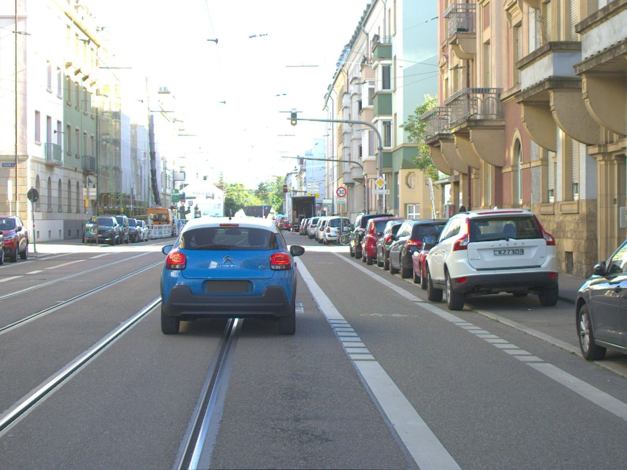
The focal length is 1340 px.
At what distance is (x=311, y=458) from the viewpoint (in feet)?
28.0

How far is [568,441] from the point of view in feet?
30.6

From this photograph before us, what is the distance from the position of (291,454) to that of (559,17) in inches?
986

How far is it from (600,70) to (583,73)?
3.41 m

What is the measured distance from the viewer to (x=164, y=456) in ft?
27.9

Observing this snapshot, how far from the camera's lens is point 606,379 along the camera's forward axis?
1299 cm

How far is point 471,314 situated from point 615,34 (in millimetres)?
6513

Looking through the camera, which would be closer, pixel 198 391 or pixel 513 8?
pixel 198 391

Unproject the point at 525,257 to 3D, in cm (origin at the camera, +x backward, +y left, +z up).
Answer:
(-2194, -345, -36)

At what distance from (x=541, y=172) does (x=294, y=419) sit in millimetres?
28197

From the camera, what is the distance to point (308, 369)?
1342cm

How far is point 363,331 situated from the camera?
58.2 ft

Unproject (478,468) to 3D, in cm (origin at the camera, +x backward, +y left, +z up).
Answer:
(-818, -100, -141)

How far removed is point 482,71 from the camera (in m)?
47.6

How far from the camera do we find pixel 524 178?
3993 centimetres

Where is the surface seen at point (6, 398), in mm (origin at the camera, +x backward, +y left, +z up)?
(-11161, 2557, -1353)

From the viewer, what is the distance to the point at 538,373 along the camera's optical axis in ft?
43.8

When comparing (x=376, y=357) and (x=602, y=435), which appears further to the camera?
(x=376, y=357)

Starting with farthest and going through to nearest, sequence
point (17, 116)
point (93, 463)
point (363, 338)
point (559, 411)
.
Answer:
point (17, 116) → point (363, 338) → point (559, 411) → point (93, 463)

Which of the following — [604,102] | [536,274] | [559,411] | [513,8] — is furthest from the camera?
[513,8]

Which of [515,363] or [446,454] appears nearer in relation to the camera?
[446,454]

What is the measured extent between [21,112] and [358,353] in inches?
2331

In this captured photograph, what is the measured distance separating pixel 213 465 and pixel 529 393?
4385mm
